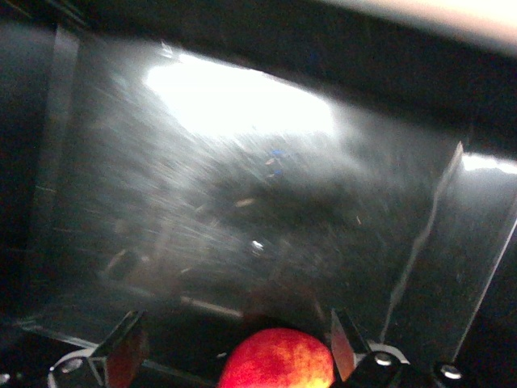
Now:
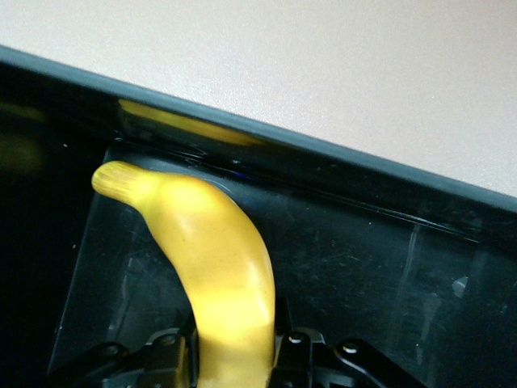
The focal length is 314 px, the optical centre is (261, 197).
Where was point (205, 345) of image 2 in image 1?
moved
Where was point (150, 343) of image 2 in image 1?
on the gripper
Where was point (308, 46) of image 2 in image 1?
out of view
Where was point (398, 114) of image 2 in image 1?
out of view
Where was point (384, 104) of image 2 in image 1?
out of view
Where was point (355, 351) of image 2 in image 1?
on the gripper
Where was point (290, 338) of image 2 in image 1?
on the gripper
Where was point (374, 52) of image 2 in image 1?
out of view
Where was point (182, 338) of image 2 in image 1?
on the gripper
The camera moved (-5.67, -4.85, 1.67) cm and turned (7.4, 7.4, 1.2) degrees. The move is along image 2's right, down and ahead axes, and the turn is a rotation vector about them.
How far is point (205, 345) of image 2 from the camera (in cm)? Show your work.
In image 1: it moved, so can't triangulate
Depth by eye ≈ 13.2 cm
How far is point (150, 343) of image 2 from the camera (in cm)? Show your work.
In image 1: it moves with the camera, so can't triangulate
Depth by eye ≈ 12.1 cm
